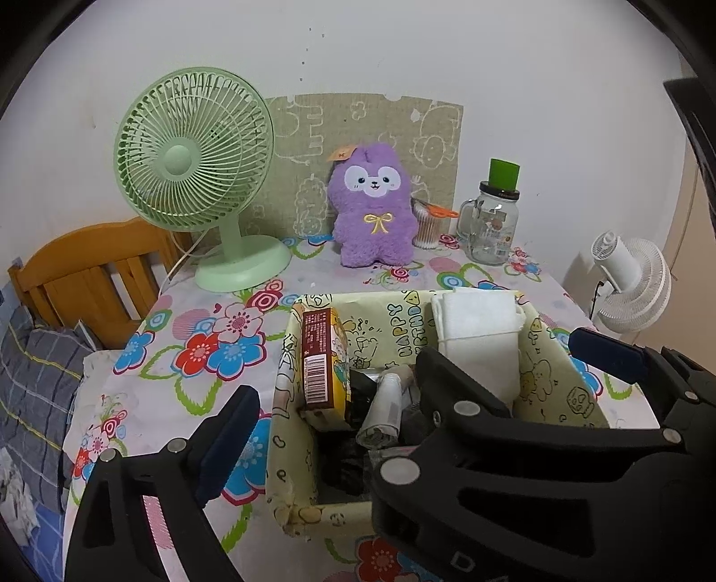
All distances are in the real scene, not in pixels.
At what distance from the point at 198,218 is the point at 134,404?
0.770 feet

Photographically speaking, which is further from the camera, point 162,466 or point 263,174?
point 263,174

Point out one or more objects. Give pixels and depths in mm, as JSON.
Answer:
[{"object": "brown snack box", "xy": [320, 353], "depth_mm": 162}, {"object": "white folded cloth pack", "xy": [476, 331], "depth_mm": 179}, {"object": "green desk fan", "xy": [196, 161], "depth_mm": 227}, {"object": "purple plush", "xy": [373, 207], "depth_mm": 396}, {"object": "pale yellow fabric bin", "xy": [280, 403], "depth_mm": 132}, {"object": "white roll", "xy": [384, 411], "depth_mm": 170}]

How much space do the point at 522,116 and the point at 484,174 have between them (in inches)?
6.80

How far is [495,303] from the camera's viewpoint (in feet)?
0.610

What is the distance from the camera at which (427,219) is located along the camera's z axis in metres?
0.457

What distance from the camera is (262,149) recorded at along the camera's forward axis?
26.1 cm

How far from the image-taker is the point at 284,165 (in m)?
0.444

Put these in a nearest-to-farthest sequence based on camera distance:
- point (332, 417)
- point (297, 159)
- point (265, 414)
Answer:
point (332, 417)
point (265, 414)
point (297, 159)

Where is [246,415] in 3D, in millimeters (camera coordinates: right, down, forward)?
(-45, 40, 96)

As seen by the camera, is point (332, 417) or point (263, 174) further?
point (263, 174)

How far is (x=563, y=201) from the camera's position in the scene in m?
0.520

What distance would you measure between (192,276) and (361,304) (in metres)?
0.374

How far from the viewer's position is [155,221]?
0.889 feet

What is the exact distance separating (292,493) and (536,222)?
2.359 ft

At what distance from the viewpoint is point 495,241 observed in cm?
41.7

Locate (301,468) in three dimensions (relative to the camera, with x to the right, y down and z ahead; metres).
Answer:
(-0.031, 0.081, 0.125)

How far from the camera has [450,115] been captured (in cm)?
40.4
